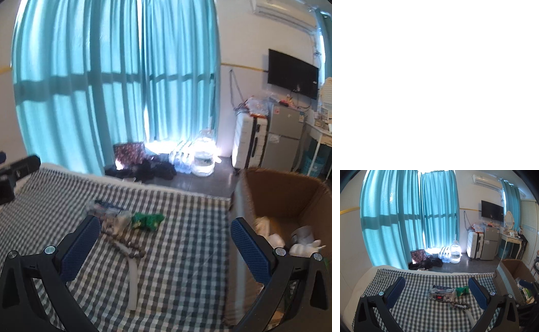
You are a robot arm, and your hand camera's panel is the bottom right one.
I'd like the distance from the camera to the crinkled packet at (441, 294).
31.0 centimetres

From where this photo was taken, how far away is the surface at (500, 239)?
150.5 centimetres

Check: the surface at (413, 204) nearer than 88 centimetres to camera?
no

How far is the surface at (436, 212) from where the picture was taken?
170.3 centimetres

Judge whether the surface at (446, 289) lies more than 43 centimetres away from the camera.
no

